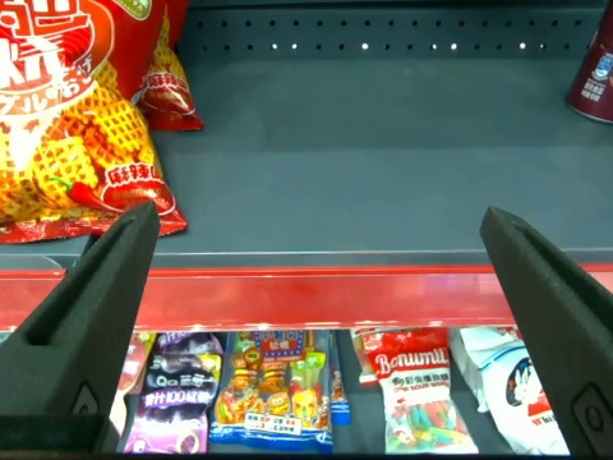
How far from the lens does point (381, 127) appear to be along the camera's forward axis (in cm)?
32.1

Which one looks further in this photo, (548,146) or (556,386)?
(548,146)

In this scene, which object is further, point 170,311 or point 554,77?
point 554,77

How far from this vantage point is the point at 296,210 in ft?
0.815

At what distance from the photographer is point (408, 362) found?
0.538 m

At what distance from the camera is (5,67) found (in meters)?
0.201

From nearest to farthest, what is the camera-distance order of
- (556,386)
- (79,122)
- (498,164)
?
(556,386)
(79,122)
(498,164)

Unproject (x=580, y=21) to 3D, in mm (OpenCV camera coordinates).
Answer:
(257, -196, 403)

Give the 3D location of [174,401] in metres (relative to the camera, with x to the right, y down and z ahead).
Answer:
(-0.162, 0.211, 0.501)

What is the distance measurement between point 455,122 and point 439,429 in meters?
0.362

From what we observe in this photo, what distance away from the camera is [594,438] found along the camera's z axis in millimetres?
82

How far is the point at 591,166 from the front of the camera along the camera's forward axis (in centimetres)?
29.2

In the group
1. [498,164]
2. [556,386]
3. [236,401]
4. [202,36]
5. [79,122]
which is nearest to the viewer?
[556,386]

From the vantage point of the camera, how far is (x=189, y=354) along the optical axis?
544mm

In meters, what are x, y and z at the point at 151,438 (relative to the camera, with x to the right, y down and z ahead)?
(-0.180, 0.242, 0.472)

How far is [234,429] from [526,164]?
0.405 metres

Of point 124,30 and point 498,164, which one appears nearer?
point 124,30

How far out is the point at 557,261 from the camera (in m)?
0.104

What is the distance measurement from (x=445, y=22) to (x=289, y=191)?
0.257m

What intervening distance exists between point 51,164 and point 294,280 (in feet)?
0.439

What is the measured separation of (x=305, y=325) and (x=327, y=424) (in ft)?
1.007

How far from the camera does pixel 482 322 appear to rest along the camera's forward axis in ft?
0.775

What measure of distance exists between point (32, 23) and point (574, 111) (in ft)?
1.261
